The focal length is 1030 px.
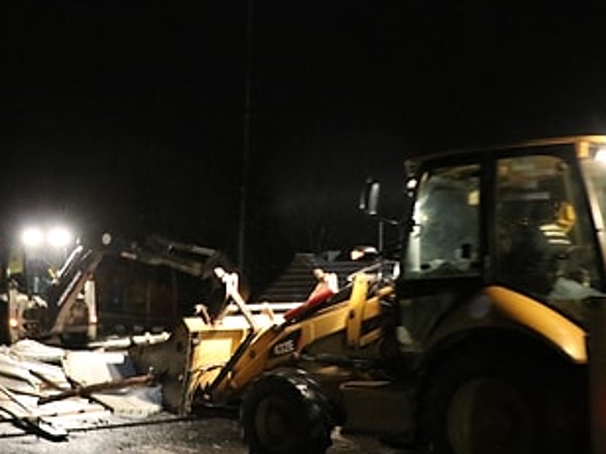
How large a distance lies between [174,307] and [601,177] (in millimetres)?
17912

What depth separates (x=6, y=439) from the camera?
37.0 ft

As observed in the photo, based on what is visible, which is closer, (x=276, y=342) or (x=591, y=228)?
(x=591, y=228)

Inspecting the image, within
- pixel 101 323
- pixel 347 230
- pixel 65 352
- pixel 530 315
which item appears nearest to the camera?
pixel 530 315

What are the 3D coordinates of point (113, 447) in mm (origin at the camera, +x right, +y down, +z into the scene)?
(-2012, 2336, 10824)

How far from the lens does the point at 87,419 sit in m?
12.6

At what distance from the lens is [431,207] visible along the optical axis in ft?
29.6

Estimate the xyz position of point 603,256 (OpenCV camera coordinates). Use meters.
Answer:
(2.31, 0.23, 7.96)

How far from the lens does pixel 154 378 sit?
12127mm

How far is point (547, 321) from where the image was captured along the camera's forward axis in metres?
7.76

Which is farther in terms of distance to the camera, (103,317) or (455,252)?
(103,317)

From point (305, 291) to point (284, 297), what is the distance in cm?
42

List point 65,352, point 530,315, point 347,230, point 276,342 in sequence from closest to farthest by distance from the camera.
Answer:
point 530,315, point 276,342, point 65,352, point 347,230

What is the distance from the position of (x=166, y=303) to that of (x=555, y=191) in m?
19.4

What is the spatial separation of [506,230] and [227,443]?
14.5 ft

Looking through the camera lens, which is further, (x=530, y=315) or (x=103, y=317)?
(x=103, y=317)

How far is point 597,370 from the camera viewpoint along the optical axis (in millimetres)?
7461

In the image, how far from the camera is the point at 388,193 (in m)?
9.24

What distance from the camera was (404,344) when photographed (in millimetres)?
8906

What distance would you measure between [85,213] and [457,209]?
1186 inches

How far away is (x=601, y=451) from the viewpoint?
7421 millimetres

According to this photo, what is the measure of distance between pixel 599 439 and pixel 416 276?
217cm

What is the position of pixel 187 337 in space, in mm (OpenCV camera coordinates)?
(-1287, 1233, 11443)
